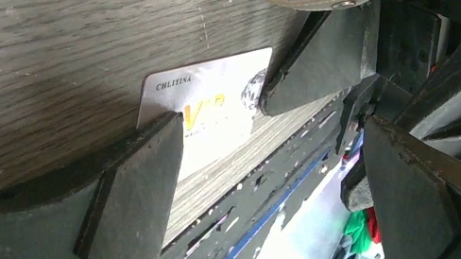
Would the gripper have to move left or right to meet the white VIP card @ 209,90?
left
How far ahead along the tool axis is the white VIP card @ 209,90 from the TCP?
0.7 inches
